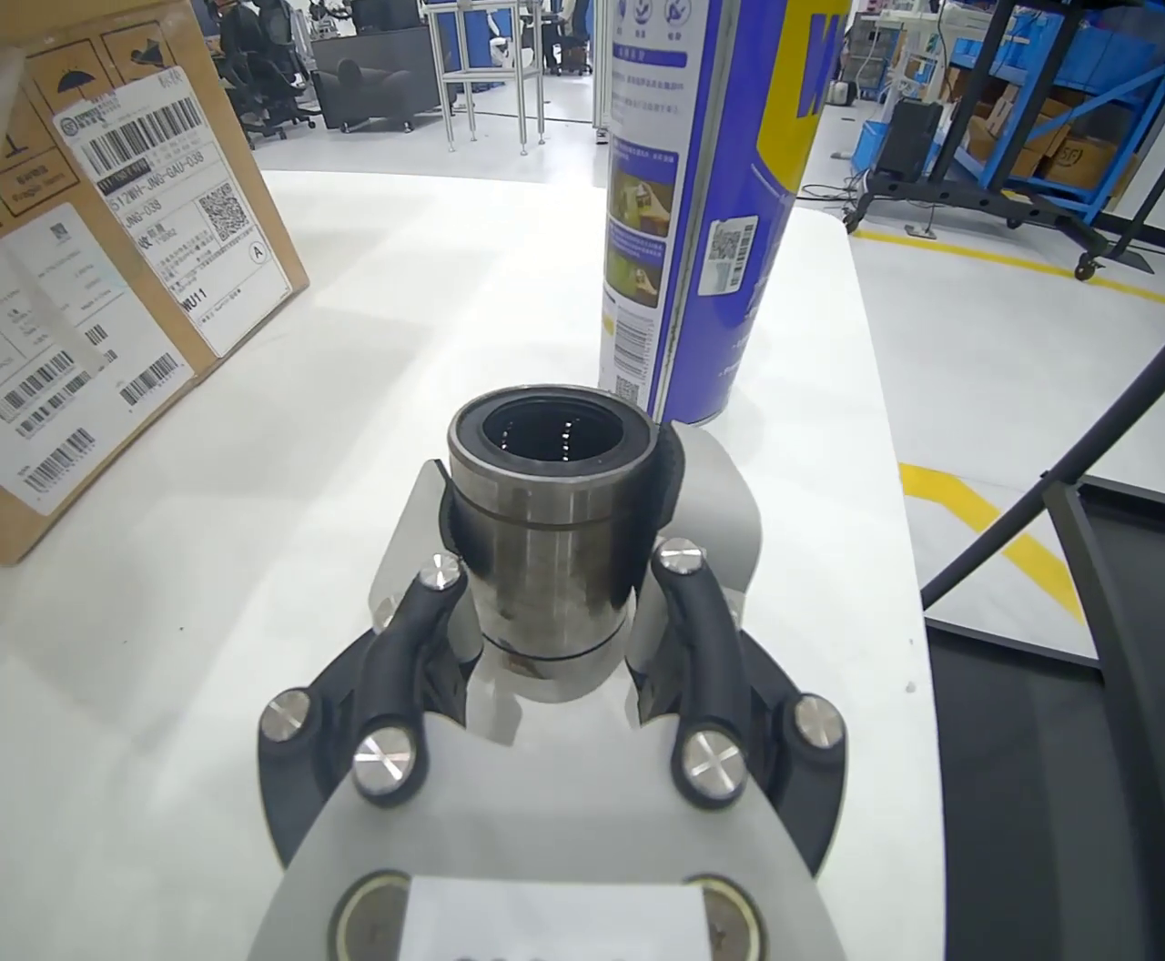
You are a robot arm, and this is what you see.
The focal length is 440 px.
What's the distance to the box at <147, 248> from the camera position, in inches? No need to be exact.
Roughly 8 in from the viewpoint.

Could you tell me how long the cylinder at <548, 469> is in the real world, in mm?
Somewhere around 74 mm.

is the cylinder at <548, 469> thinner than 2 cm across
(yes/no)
no

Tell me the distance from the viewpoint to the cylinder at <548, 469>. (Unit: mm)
It's 91 mm away.

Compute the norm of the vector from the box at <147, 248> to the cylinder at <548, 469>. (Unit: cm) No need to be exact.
Roughly 25 cm.

